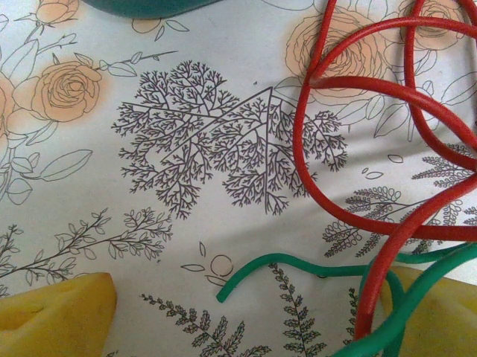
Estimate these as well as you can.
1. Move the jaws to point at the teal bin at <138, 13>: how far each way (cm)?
4.0cm left / 8.1cm up.
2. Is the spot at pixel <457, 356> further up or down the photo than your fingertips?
Down.
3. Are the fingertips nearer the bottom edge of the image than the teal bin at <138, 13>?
Yes.
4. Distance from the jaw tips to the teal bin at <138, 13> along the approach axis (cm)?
5.5cm.
